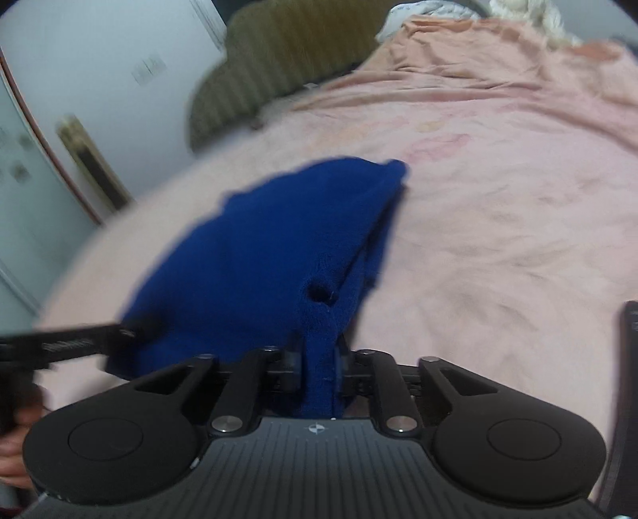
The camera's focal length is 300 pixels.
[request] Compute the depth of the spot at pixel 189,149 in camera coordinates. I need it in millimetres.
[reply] Roughly 1389mm.
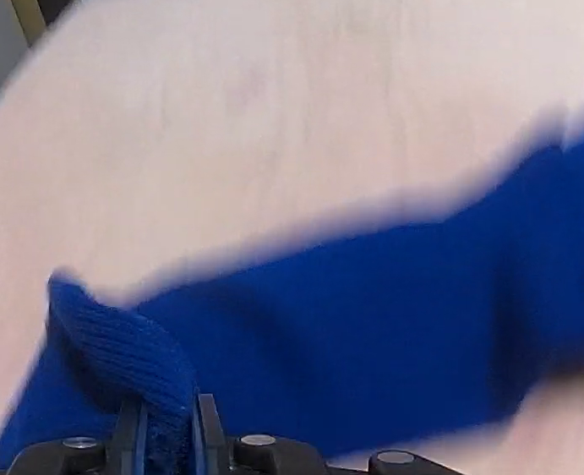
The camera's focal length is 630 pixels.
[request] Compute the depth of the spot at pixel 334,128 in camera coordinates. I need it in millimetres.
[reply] Roughly 374mm.
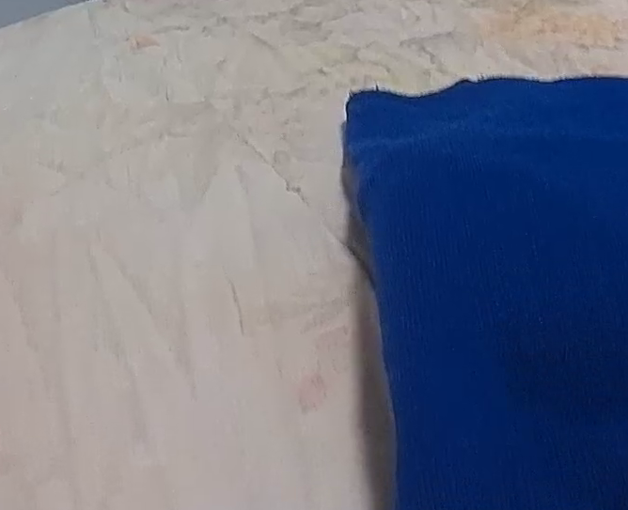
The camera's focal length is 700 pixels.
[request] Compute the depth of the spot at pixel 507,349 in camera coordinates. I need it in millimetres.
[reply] Roughly 195mm.
